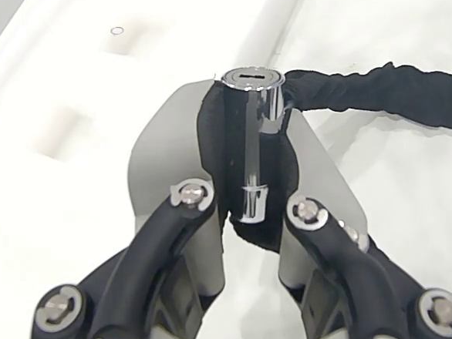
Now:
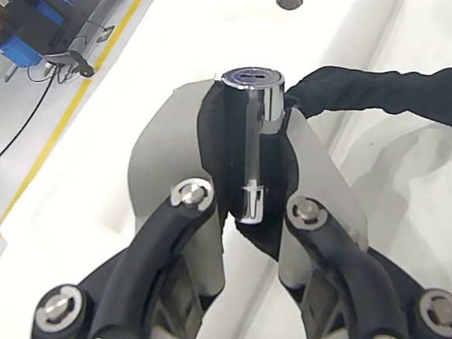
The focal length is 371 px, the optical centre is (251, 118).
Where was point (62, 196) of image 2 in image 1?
out of view
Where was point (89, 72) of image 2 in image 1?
out of view
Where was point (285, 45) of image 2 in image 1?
[217, 5]
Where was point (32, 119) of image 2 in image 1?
out of view
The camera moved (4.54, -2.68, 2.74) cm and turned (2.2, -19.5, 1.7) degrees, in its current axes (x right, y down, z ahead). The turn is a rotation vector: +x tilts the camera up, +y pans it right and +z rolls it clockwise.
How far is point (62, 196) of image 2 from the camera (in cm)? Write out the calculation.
Same point in image 1: out of view, so can't triangulate
Estimated depth ~ 28.1 cm
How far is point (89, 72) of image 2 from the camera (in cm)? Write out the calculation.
Same point in image 1: out of view, so can't triangulate
Estimated depth ~ 202.6 cm
